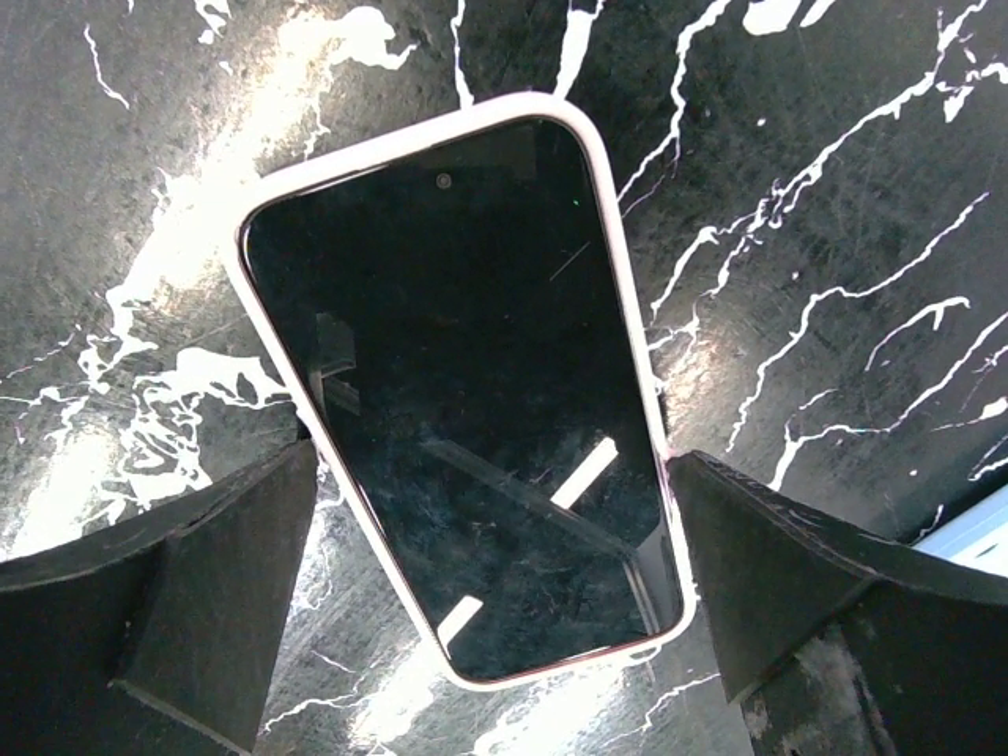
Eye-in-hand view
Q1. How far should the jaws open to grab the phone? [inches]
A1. ~3.1 inches

